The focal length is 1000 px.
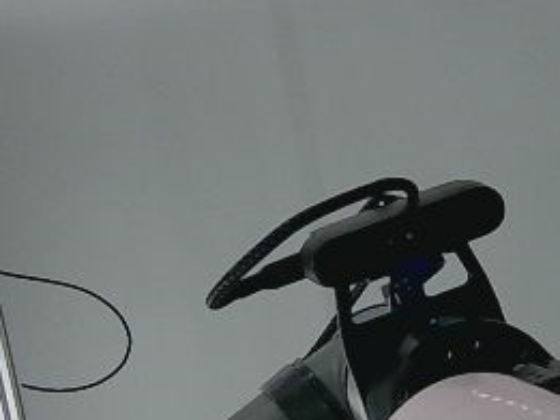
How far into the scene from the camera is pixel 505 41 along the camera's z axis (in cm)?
245.0

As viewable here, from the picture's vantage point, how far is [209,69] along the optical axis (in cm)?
253.5

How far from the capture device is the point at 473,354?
0.419 m

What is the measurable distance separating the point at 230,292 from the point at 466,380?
21.3 centimetres

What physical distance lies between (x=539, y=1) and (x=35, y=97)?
128.1cm

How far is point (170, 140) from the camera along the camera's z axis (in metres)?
2.550

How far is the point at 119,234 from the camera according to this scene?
2.572 m

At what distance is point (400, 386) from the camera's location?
421mm

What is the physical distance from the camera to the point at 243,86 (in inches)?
99.48

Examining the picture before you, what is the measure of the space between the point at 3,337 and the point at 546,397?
119.3 cm

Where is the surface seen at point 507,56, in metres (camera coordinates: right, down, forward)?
(0.559, -0.377, 2.451)

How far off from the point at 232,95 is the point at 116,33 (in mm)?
329

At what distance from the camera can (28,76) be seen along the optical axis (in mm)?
2594

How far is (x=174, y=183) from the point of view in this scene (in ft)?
8.369

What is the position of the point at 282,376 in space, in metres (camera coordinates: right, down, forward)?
(0.001, 0.092, 0.550)

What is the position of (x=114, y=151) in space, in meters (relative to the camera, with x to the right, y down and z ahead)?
(-0.415, -0.147, 2.568)
